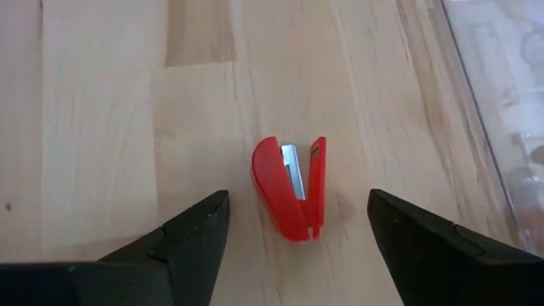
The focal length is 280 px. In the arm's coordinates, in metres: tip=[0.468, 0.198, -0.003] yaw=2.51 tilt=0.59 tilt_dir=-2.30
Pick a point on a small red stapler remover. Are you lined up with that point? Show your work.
Small red stapler remover: pixel (295, 211)
Where the gripper would land: (300, 201)
Gap right in the image ≈ -0.003 m
Gap up in the image ≈ -0.004 m
Image right, in the arm's axes = (cos(yaw), sin(yaw)) = (cos(2.51), sin(2.51)) = (-0.807, 0.590)
Image up, in the arm's axes = (-sin(yaw), cos(yaw)) = (-0.590, -0.807)
Move = gap right × image right + gap up × image up = -0.003 × (-0.807, 0.590) + (-0.004) × (-0.590, -0.807) = (0.005, 0.001) m
New position = tip + move = (0.468, 0.198) + (0.005, 0.001) = (0.473, 0.199) m
Distance to move = √(0.005² + 0.001²) = 0.005 m
Lined up (within 0.02 m)? 0.005 < 0.02, so yes
